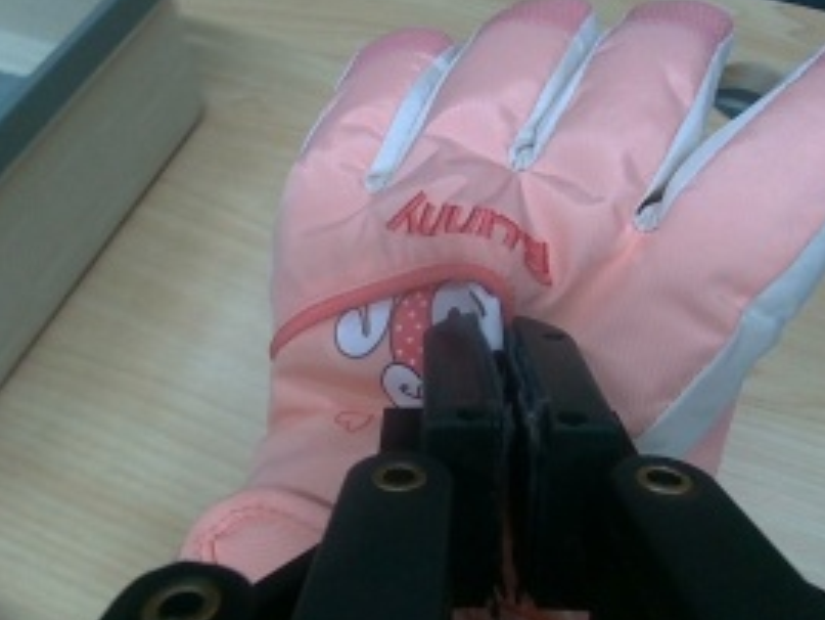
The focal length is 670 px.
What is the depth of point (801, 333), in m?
0.279
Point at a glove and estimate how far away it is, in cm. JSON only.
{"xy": [513, 185], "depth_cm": 12.8}
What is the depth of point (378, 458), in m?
0.075
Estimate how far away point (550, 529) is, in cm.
7.9
